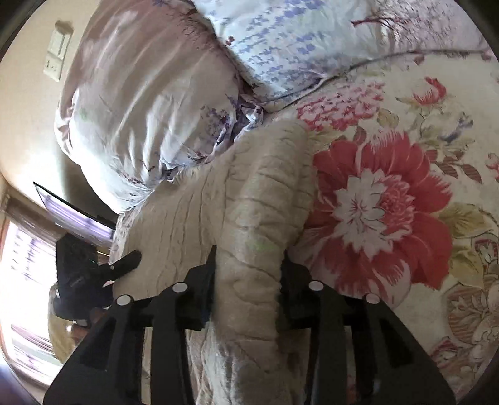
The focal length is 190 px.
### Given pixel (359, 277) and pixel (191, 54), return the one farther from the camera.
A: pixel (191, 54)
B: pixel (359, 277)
A

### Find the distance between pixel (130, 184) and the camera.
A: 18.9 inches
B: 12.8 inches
B

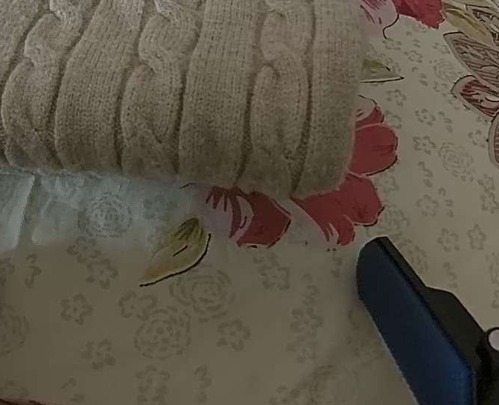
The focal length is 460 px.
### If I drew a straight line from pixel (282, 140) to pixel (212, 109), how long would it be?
0.6 inches

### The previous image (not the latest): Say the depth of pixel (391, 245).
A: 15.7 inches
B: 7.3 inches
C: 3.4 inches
C

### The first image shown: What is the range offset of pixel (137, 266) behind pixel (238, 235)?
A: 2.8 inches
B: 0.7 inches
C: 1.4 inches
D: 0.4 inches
A

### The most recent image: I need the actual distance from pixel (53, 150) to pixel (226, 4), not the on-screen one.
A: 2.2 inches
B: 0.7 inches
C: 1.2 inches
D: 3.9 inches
A

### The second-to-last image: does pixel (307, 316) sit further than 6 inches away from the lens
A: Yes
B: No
B

